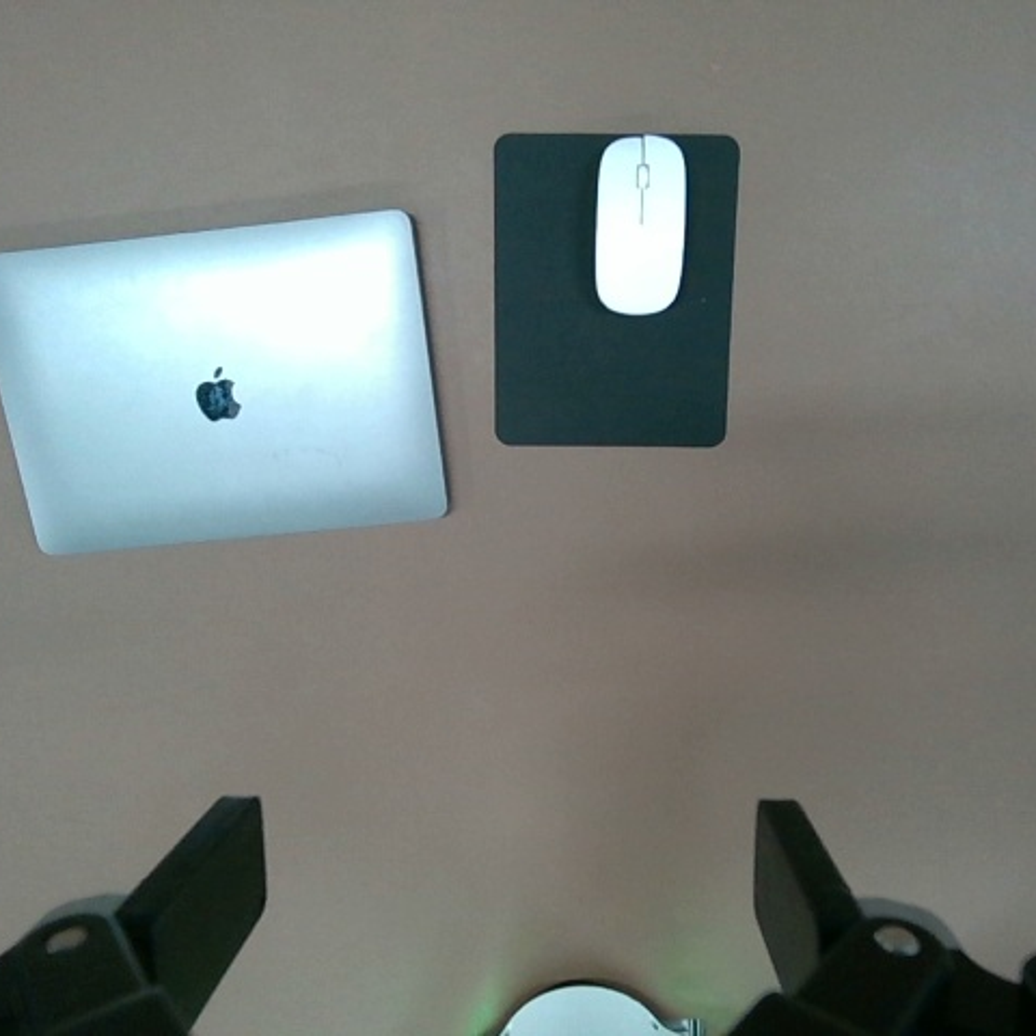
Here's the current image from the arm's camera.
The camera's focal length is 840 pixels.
By true physical size, the smaller of the silver laptop and the mouse is the mouse.
For the mouse to get to the silver laptop, it must be dragged across the image to the left.
